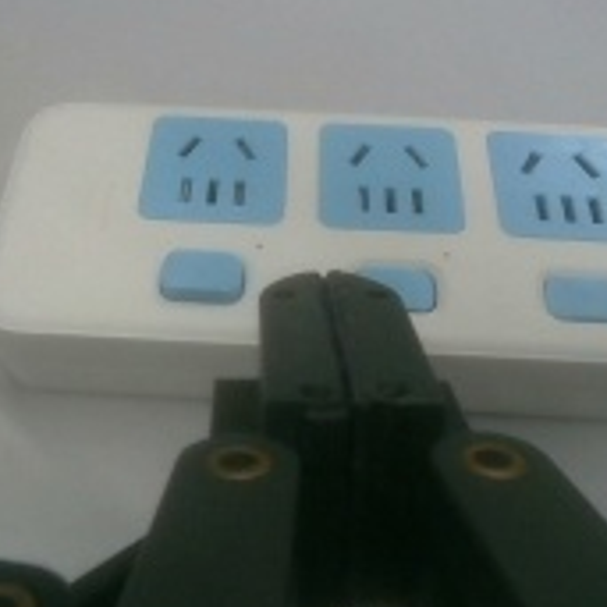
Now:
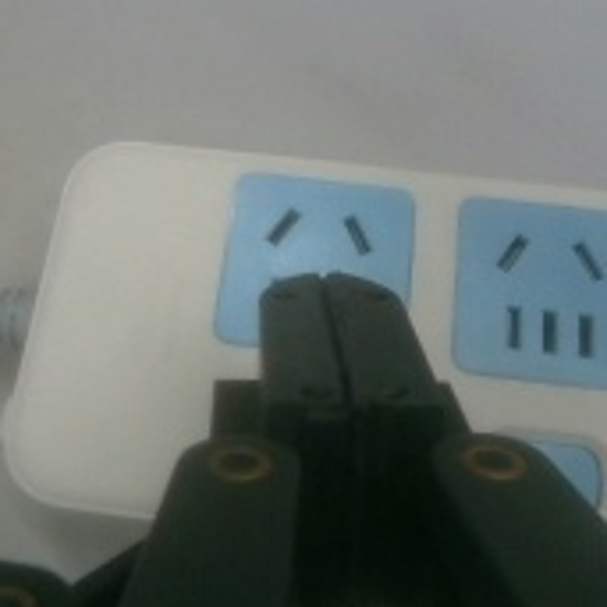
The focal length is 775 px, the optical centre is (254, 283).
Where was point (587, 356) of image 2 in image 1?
[419, 213]
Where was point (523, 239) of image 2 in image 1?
[367, 147]
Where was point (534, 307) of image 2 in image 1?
[378, 186]
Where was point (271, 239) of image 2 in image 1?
[181, 155]
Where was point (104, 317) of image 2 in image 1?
[54, 209]
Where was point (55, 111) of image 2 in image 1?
[14, 120]
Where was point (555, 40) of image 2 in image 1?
[398, 61]
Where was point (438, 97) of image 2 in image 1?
[312, 99]
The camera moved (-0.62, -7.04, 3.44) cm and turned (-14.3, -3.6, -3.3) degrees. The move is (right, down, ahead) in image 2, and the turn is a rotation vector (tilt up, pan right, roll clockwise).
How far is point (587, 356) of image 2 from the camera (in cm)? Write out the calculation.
Match in image 1: (419, 213)
Lens distortion: small
Corrected for the turn = (419, 213) rotated by (14.3, 3.6, 3.3) degrees = (491, 18)
Shift in y = 18 - 356 = -338 px
Pixels from centre = 18 - 283 = -265 px
Depth = (focal length * move down - pixels from centre * move ahead) / shift = (775 * (-7.04) - (-265) * 3.44) / (-338) = (-5456 - (-911.6)) / (-338) = -4544.4 / (-338) = 13.4 cm
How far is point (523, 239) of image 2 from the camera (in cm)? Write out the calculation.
Match in image 1: (367, 147)
Lens distortion: small
Corrected for the turn = (367, 147) rotated by (14.3, 3.6, 3.3) degrees = (443, -60)
Shift in y = -60 - 239 = -299 px
Pixels from centre = -60 - 283 = -343 px
Depth = (focal length * move down - pixels from centre * move ahead) / shift = (775 * (-7.04) - (-343) * 3.44) / (-299) = (-5456 - (-1179.92)) / (-299) = -4276.08 / (-299) = 14.3 cm
